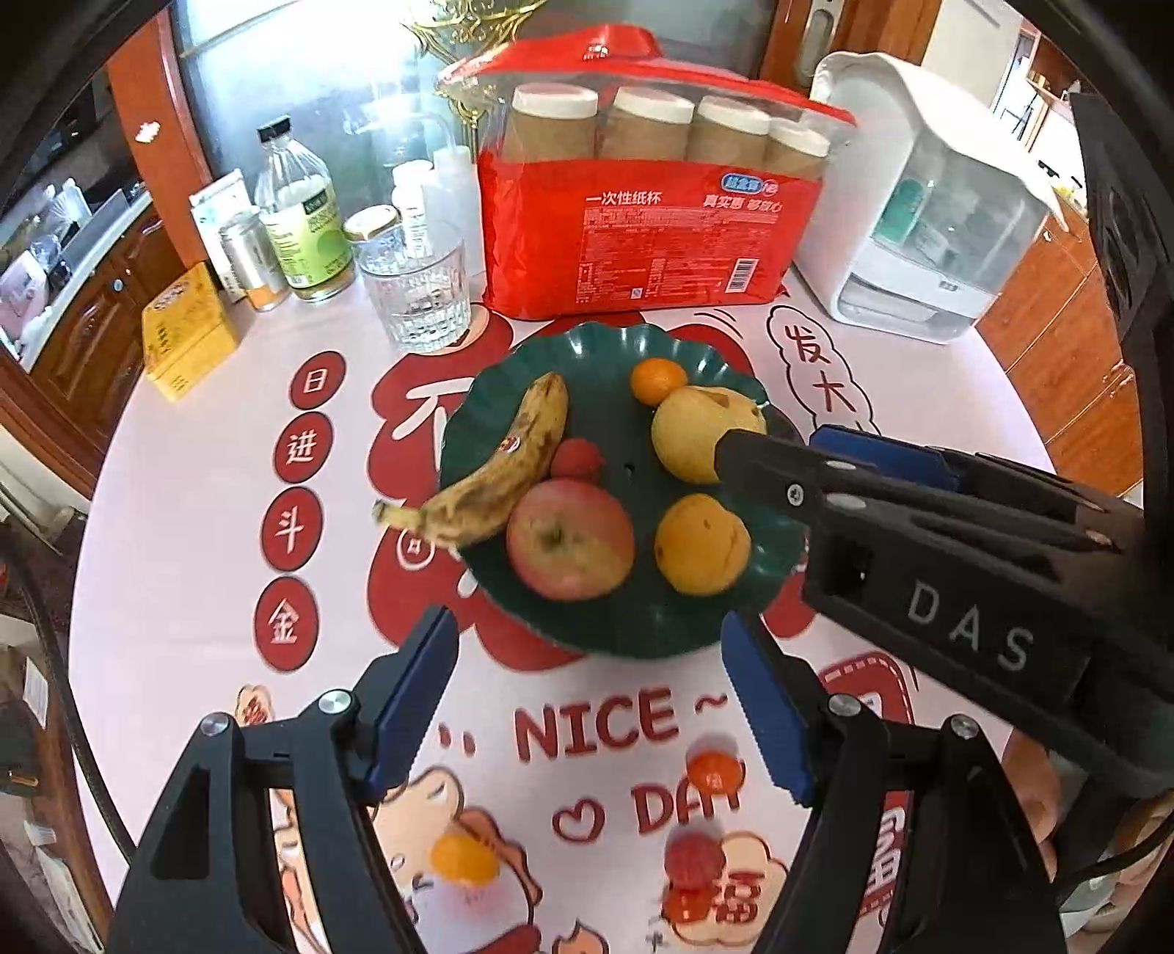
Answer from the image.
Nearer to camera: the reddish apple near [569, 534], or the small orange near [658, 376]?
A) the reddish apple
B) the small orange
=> A
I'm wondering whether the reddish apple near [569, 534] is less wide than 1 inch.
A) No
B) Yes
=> A
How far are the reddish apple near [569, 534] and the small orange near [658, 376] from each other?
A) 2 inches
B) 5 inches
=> B
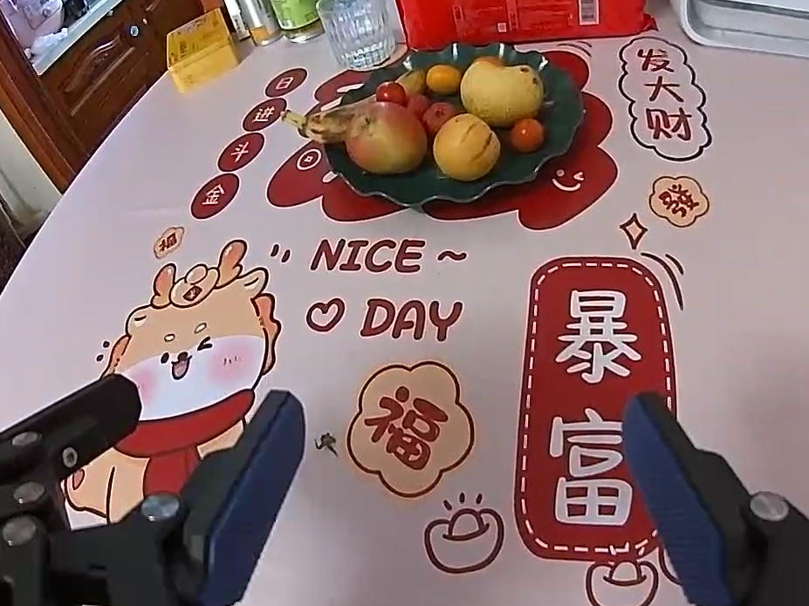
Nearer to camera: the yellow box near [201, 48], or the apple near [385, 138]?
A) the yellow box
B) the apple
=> B
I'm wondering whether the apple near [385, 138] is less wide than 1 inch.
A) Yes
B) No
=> B
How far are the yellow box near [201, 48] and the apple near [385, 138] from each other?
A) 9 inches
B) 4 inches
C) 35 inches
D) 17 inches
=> D
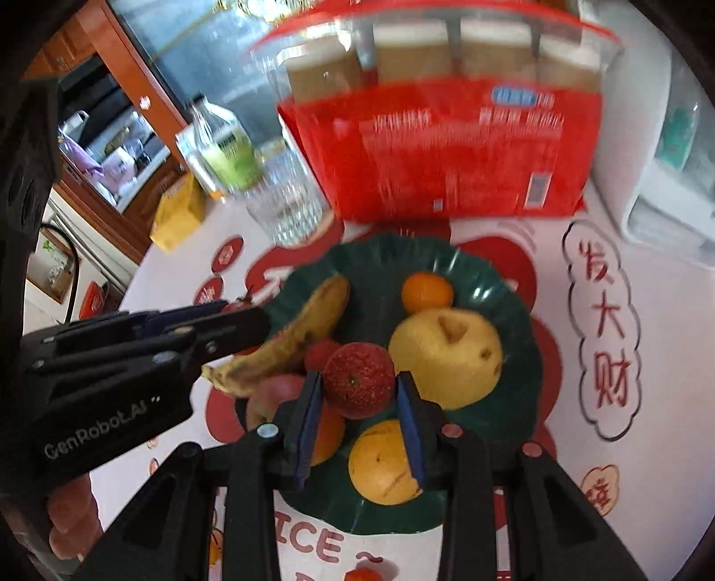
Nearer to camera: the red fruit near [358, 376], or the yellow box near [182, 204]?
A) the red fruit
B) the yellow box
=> A
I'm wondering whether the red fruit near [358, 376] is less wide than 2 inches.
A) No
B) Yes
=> B
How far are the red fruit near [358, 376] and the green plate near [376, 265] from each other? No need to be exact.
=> 6 inches
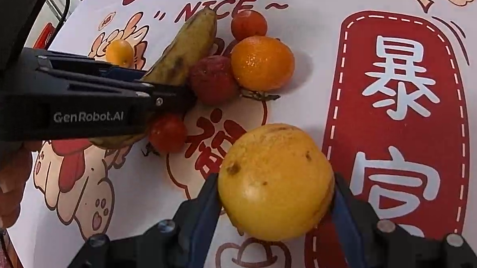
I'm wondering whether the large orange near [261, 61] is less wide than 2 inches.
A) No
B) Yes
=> B
